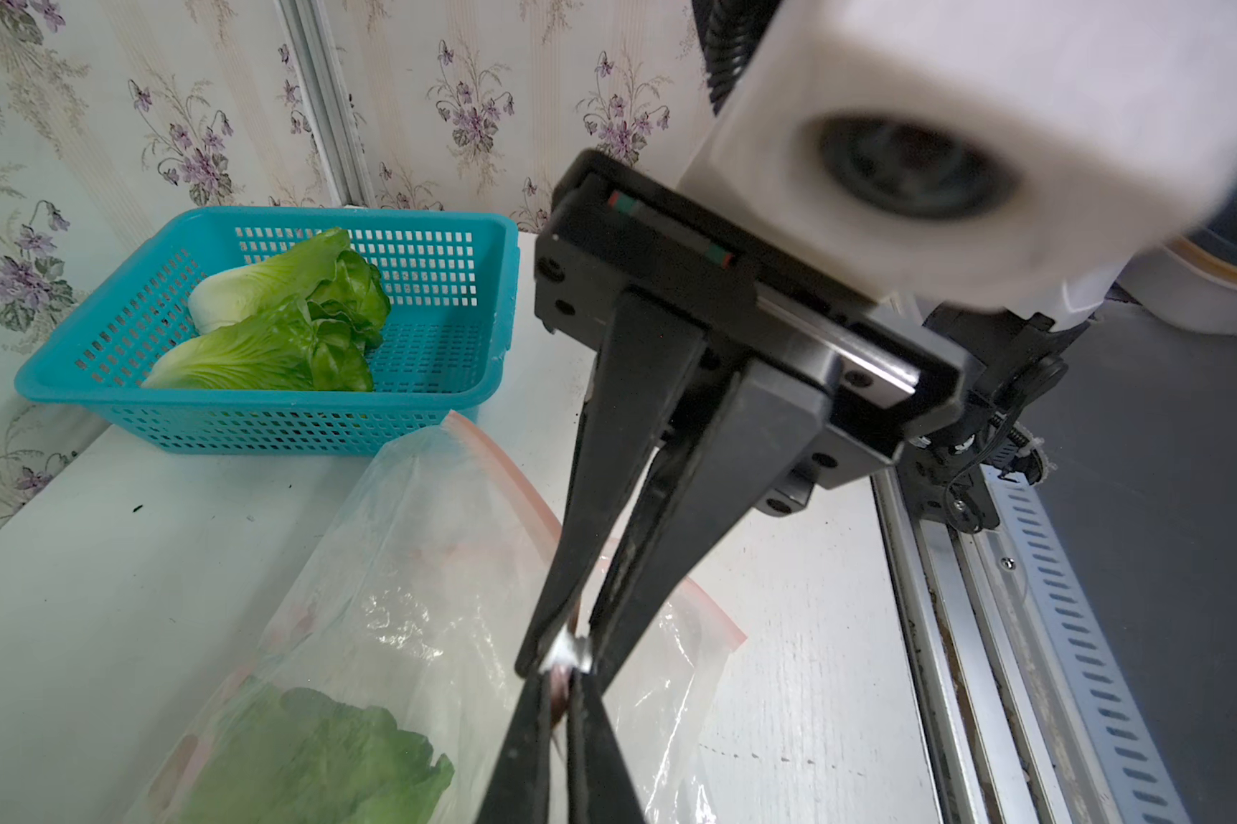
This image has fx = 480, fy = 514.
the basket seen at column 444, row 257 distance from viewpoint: 52.9 centimetres
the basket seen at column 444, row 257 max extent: 36.1 centimetres
